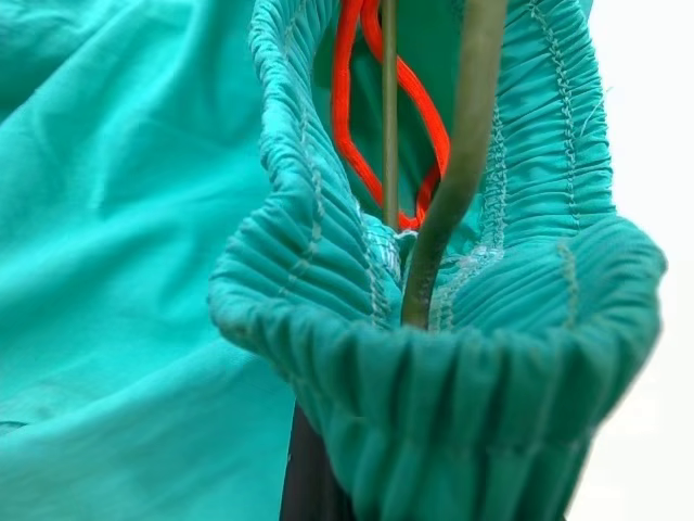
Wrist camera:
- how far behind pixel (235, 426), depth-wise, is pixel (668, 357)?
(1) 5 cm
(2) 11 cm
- (1) 5 cm
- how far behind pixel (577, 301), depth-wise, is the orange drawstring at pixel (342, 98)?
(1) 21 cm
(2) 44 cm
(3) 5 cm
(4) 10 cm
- (3) 5 cm
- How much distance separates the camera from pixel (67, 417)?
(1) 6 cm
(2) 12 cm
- (2) 12 cm
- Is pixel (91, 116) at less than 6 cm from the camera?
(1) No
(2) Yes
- (1) No
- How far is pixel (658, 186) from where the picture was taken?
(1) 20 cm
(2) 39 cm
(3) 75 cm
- (1) 20 cm
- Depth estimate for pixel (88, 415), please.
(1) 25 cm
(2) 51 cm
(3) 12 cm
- (3) 12 cm
